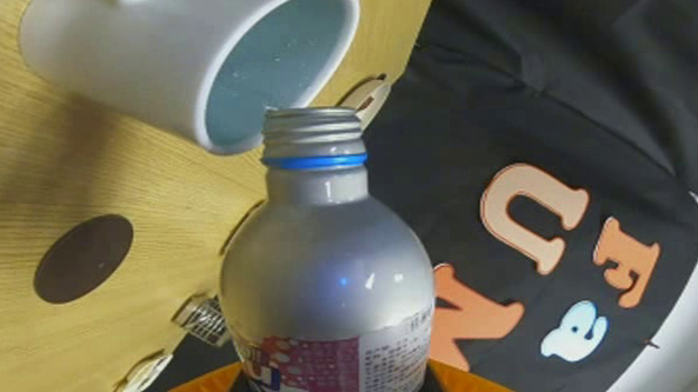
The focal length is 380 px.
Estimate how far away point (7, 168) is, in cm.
15.6
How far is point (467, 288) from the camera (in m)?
0.86
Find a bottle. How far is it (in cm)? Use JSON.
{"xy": [329, 308], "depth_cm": 9.5}
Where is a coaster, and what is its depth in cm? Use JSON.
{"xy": [83, 259], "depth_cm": 27.3}
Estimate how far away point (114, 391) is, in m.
0.48
